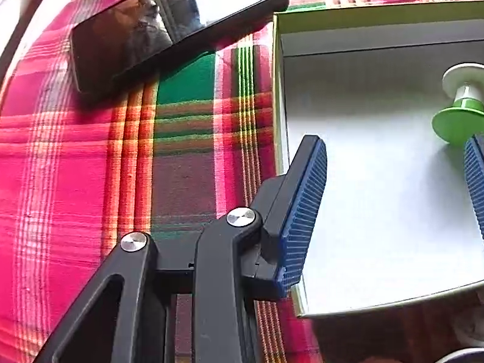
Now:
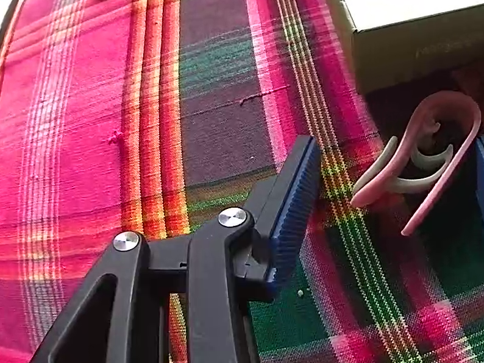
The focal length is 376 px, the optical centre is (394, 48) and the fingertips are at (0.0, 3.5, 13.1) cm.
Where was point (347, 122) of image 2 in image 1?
[294, 336]
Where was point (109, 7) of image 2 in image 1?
[88, 134]
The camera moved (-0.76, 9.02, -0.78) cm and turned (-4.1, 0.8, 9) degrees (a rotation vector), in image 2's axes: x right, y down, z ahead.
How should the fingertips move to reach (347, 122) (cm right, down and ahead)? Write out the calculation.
Match in image 1: (294, 336)
Lens distortion: too large to triangulate
Depth by eye ≈ 13.5 cm
Right of the camera = (x - centre x) × depth / focal length = (347 - 394) × 13.5 / 376 = -1.7 cm
Down from the camera = (y - centre y) × depth / focal length = (122 - 48) × 13.5 / 376 = 2.7 cm
From the fingertips = (right, down, depth) - fingertips = (-1.7, 2.7, 13.5) - (0.0, 3.5, 13.1) = (-1.7, -0.8, 0.4) cm
Is that point where the fingertips would close? maybe
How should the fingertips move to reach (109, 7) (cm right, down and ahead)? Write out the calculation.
Match in image 1: (88, 134)
Lens distortion: too large to triangulate
Depth by eye ≈ 16.9 cm
Right of the camera ≈ -16.3 cm
Down from the camera ≈ -2.4 cm
From the fingertips = (right, down, depth) - fingertips = (-16.3, -2.4, 16.9) - (0.0, 3.5, 13.1) = (-16.3, -5.9, 3.8) cm
Is that point where the fingertips would close? no
